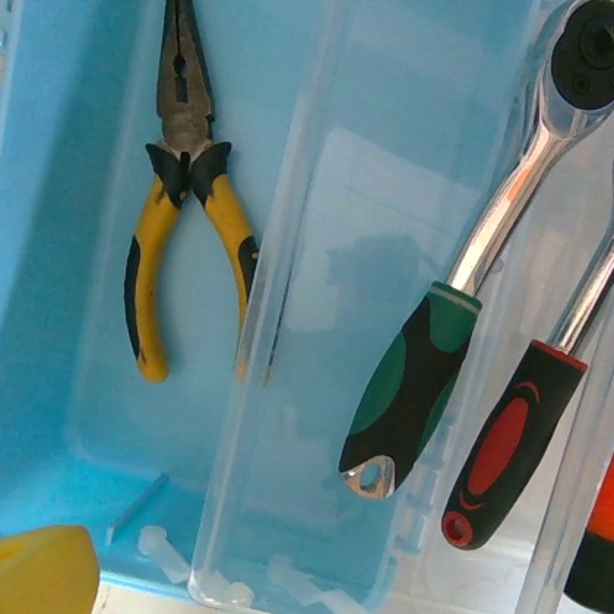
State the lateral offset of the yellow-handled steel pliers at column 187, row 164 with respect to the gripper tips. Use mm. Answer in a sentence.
To line the gripper up with the yellow-handled steel pliers at column 187, row 164, it needs to move 77mm to the left.
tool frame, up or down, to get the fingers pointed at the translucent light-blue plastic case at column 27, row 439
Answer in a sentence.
For pointing at the translucent light-blue plastic case at column 27, row 439, the required vertical shift in gripper coordinates is down.
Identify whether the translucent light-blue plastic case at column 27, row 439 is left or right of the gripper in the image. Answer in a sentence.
To grasp the translucent light-blue plastic case at column 27, row 439, the jaws have to slide left.
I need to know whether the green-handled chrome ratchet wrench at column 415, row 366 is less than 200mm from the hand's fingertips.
yes
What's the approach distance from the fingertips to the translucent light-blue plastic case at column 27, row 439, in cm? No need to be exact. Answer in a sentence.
Measured along the approach axis, the fingertips are short of the translucent light-blue plastic case at column 27, row 439 by 11cm.
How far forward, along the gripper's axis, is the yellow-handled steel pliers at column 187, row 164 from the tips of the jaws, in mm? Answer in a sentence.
The along-axis distance from the fingertips to the yellow-handled steel pliers at column 187, row 164 works out to 167mm.
